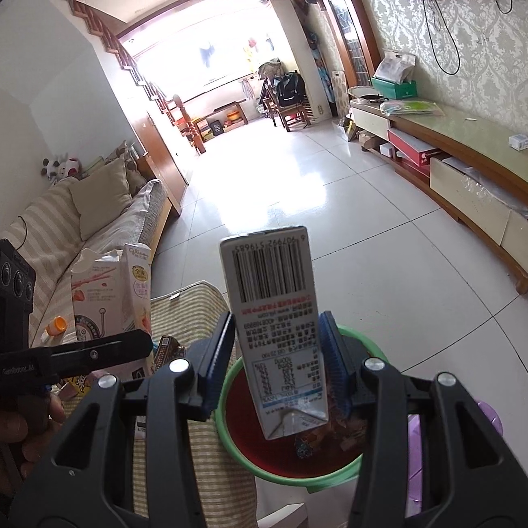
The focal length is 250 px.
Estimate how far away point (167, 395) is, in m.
0.062
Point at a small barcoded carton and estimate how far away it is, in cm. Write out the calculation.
Location: (268, 266)
Edges: (238, 340), (317, 326)
Size in the image = √((317 − 238)² + (340 − 326)²) = 80 px
Physical size ≈ 3.6 cm
Depth = focal length × physical size / size in the image = 250 × 3.6 / 80 = 11.2 cm
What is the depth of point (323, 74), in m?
2.309
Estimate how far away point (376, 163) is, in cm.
151.5
